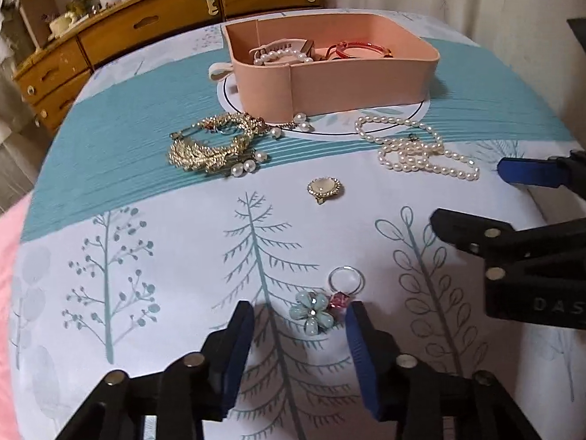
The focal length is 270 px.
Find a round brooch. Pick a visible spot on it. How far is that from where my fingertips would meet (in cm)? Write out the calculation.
Where the fingertips would meet: at (295, 311), depth: about 13.1 cm
Round brooch: at (324, 188), depth: about 15.9 cm
Forward = object depth - fingertip depth = 15.9 - 13.1 = 2.8 cm
Right of the fingertips: about 1.7 cm
Down from the fingertips: about -6.5 cm
Straight-line distance = sqrt(forward^2 + right^2 + down^2) = sqrt(2.8^2 + 1.7^2 + (-6.5)^2) = 7.3 cm
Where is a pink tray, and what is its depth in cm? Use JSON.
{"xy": [355, 78], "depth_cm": 17.0}
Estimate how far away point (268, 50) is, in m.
0.23
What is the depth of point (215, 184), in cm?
16.8
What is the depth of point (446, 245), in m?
0.14
